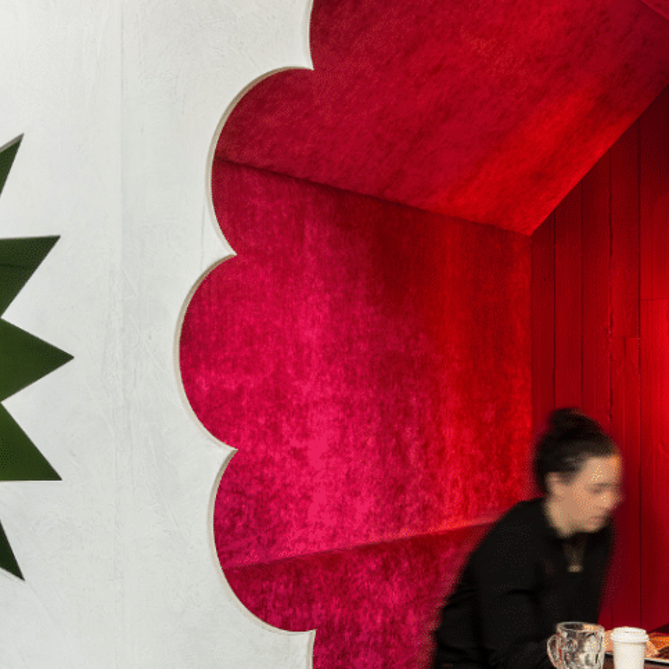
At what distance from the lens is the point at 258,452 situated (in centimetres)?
338

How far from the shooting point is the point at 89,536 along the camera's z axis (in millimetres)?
2887

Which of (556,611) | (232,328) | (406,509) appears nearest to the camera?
(556,611)

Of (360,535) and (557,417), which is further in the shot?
(360,535)

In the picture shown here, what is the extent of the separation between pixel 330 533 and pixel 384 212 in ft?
3.66

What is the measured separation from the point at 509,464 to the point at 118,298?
213 centimetres

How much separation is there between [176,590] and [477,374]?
6.33 ft

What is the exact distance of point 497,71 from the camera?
12.0 ft

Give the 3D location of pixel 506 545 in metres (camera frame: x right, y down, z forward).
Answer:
(0.42, 0.51, 2.72)

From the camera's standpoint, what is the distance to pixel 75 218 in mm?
2960

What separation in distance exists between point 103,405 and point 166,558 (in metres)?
0.43

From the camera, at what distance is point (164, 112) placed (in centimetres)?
278

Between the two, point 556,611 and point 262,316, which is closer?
point 556,611

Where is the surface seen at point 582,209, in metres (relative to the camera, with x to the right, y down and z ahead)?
(0.97, -0.48, 4.49)

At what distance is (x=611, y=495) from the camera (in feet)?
9.15

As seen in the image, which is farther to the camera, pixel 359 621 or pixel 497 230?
pixel 497 230

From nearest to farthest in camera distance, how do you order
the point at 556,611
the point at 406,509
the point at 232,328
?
the point at 556,611
the point at 232,328
the point at 406,509

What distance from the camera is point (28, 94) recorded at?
3.11m

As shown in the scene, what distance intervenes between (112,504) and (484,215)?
2.08 m

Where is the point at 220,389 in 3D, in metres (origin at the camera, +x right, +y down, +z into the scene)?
(-0.32, 0.16, 3.23)

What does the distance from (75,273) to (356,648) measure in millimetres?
1492

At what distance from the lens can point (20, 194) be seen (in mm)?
3111

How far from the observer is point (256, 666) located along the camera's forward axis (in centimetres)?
251
